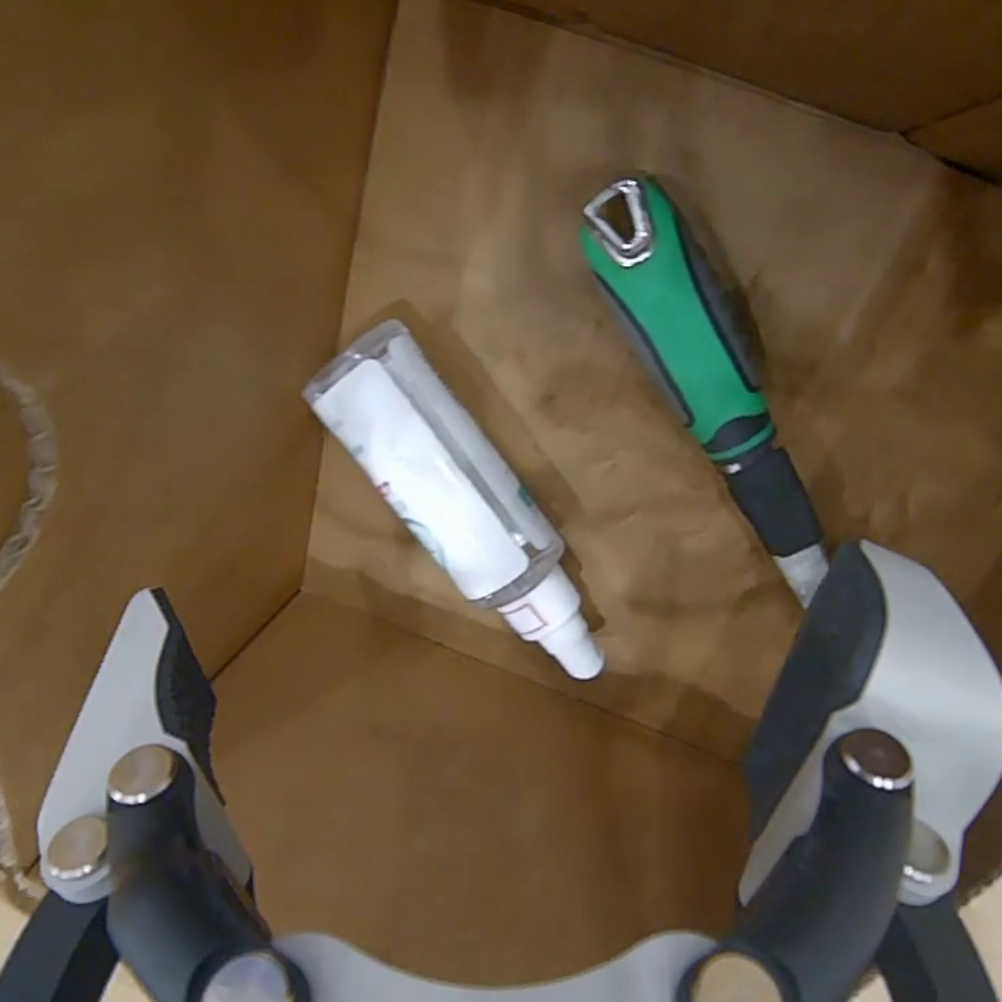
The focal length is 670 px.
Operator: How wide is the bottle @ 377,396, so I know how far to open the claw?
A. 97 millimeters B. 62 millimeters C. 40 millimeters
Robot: C.
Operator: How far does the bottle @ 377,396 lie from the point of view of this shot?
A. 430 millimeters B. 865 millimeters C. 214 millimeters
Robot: C.
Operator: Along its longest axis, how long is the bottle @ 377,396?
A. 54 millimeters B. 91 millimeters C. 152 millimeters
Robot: C.
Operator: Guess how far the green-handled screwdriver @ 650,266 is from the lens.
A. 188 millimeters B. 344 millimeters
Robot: A.
